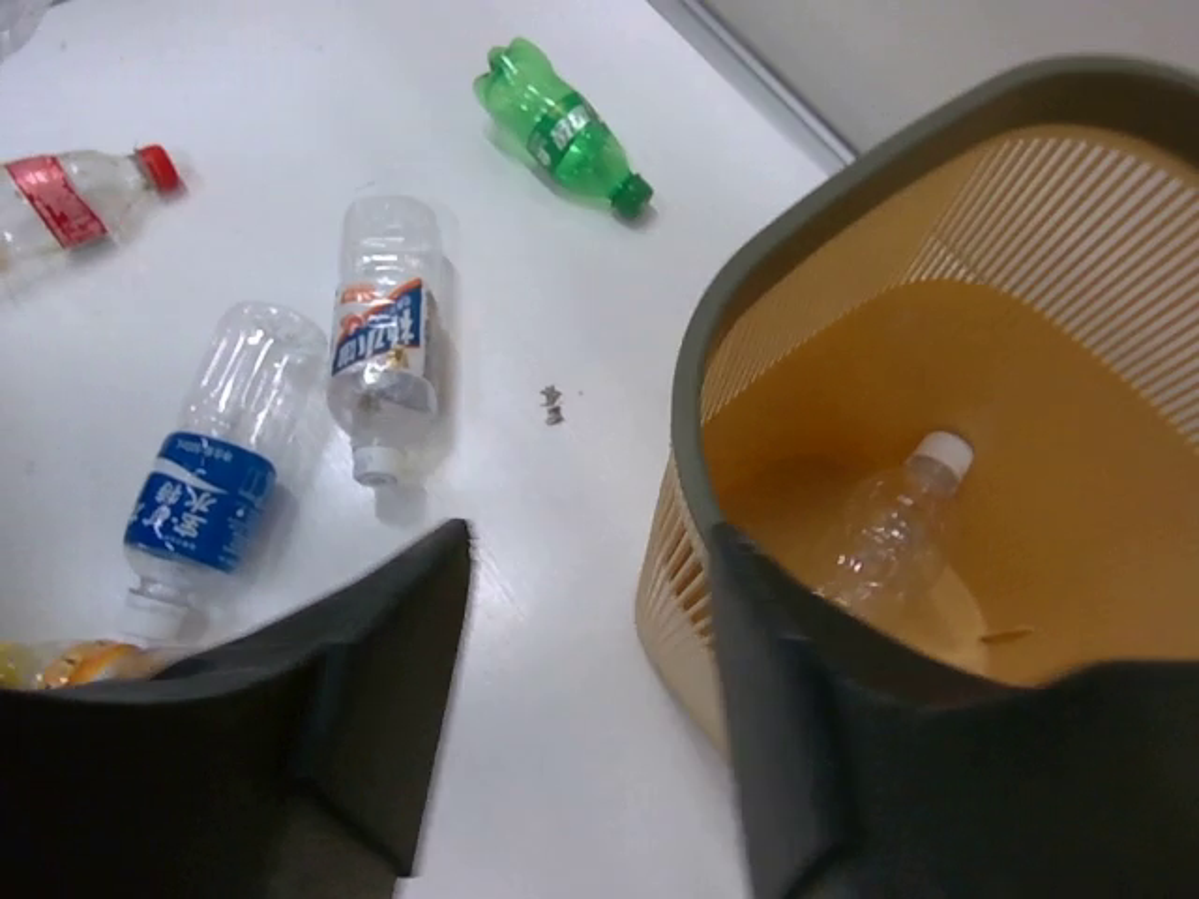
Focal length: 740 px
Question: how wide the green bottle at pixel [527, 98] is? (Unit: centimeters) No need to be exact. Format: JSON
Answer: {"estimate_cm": 6}

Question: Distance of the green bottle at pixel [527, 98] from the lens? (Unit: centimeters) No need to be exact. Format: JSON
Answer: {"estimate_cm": 55}

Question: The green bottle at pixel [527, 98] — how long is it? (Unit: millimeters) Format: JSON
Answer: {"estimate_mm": 166}

